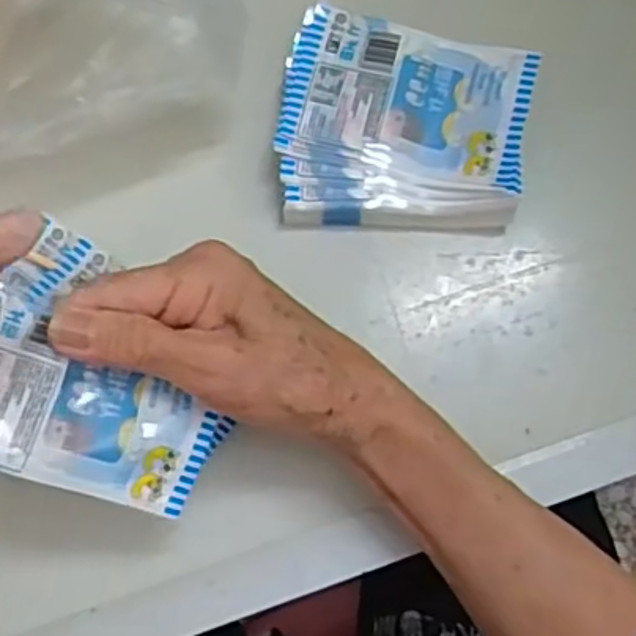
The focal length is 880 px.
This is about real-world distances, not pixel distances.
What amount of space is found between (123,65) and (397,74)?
120 mm

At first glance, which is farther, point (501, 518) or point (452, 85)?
point (452, 85)

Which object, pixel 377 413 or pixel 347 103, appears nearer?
pixel 377 413

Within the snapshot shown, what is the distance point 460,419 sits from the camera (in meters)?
0.395

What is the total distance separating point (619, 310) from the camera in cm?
40.7

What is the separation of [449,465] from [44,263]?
20.0 centimetres

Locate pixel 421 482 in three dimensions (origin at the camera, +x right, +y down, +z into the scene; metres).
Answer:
(0.039, 0.063, 0.331)

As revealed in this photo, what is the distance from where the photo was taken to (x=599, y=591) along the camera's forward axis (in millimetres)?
326

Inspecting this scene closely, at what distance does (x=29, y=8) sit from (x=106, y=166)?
2.71 inches

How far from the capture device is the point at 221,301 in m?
0.314

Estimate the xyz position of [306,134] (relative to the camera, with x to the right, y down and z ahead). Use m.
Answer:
(-0.005, -0.081, 0.399)

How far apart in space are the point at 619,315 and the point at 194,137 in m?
0.212

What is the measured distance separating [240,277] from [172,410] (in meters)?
0.057

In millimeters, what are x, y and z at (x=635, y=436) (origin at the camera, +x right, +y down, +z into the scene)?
(145, 54, 393)

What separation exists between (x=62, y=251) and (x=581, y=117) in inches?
13.00

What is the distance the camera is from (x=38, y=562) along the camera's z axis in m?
0.387

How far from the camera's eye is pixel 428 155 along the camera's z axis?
1.302 ft

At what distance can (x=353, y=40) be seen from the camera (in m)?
0.410

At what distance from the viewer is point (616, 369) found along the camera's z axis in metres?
0.399

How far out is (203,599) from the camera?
38.0 centimetres
